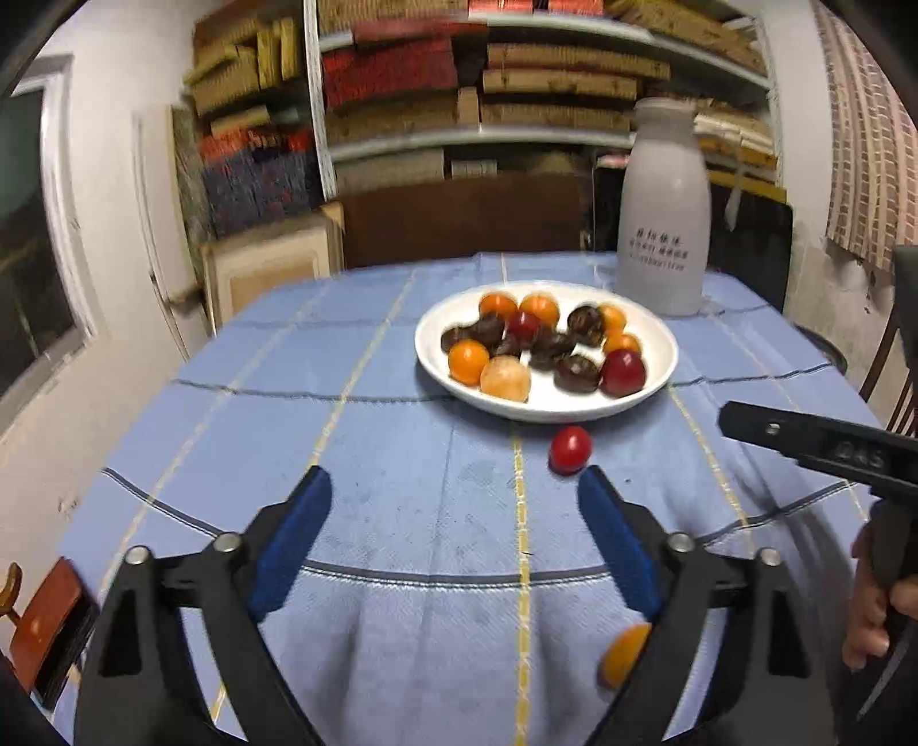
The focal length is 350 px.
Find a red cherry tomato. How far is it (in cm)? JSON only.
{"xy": [569, 450], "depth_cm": 21.9}
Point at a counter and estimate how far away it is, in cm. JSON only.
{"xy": [401, 516], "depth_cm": 21.3}
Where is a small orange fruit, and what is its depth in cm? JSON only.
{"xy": [623, 654], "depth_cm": 10.3}
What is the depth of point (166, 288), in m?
1.001
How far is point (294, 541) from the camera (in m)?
0.083
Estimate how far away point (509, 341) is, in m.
0.327
